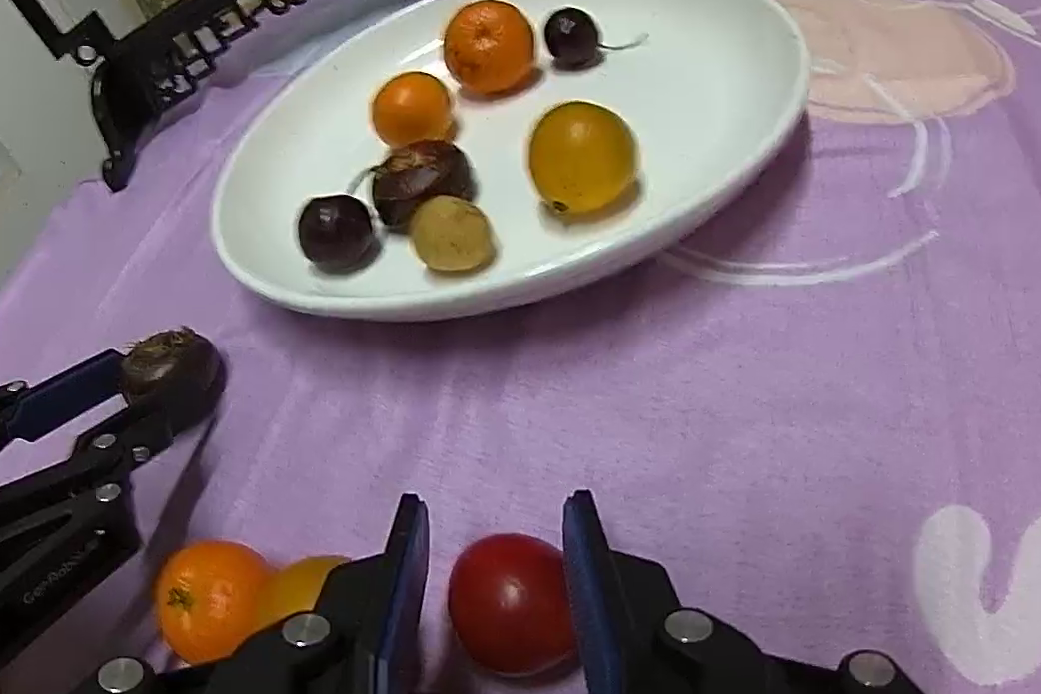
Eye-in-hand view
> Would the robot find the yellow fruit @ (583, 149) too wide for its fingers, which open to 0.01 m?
yes
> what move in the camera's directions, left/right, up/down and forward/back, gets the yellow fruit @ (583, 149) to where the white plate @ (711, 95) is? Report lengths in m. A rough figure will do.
right 0.06, up 0.04, forward 0.04
